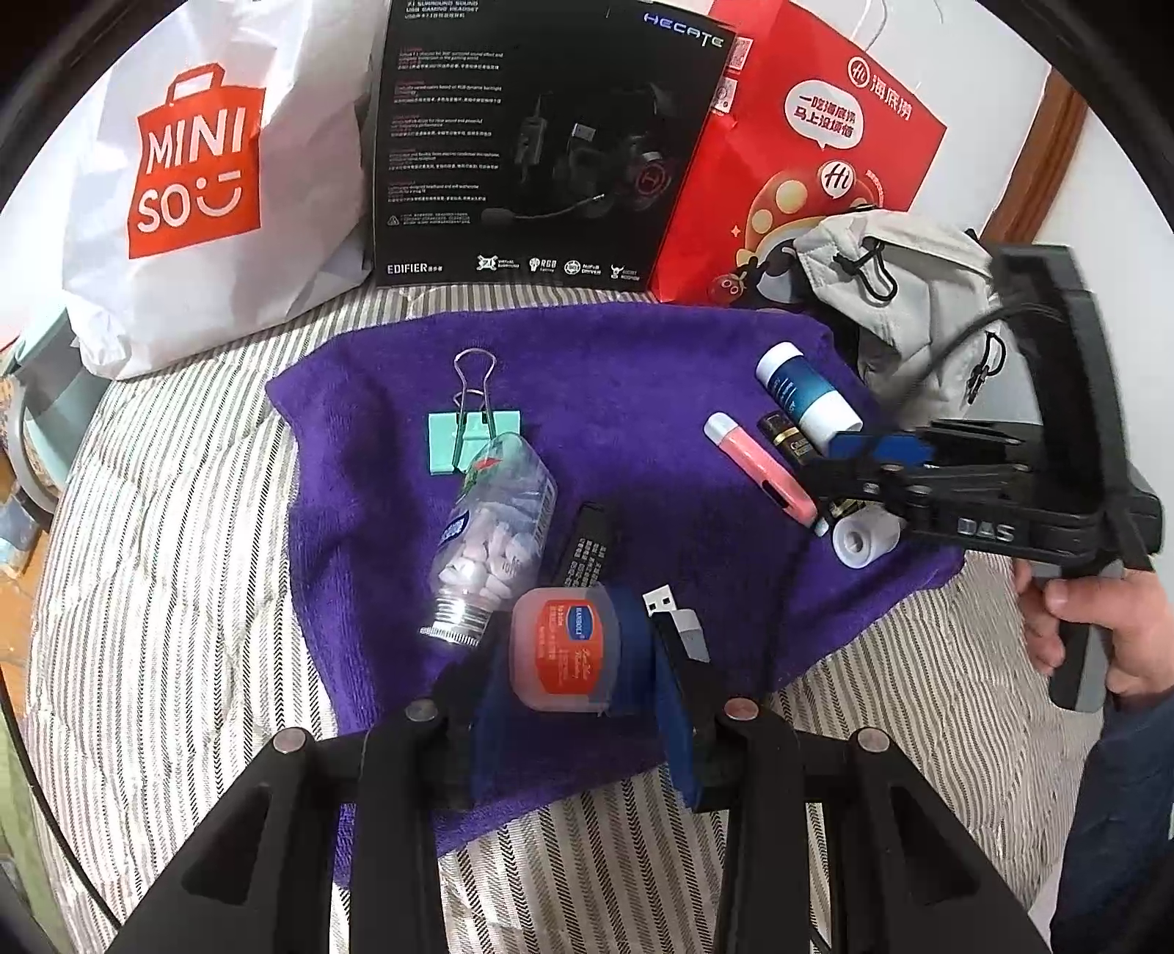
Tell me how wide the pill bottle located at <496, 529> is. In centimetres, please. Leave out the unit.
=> 3.7
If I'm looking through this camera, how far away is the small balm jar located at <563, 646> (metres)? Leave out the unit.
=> 0.106
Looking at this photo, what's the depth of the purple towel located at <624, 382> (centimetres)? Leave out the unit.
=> 25.4
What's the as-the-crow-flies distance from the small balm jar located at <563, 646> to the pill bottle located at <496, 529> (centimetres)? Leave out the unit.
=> 5.7
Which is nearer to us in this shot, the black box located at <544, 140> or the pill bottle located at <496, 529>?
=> pill bottle
